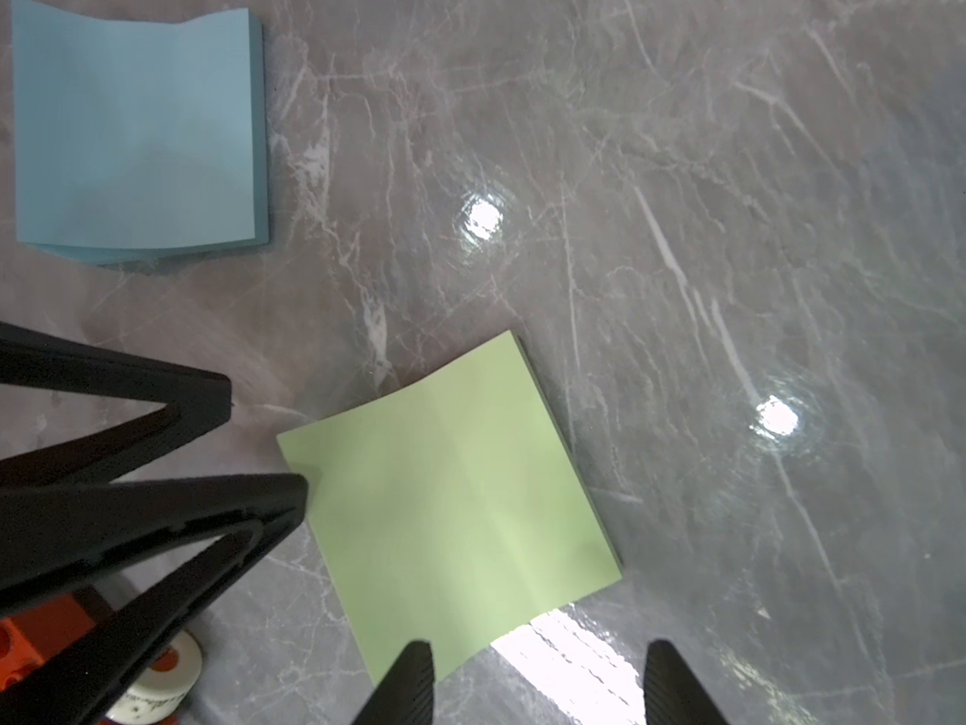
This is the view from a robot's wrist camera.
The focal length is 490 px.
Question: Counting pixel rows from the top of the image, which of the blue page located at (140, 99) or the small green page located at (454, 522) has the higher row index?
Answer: the small green page

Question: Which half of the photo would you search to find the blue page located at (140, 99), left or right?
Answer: left

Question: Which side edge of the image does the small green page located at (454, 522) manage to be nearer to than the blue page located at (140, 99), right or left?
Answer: right

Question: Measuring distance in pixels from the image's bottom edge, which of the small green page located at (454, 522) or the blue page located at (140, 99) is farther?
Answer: the blue page

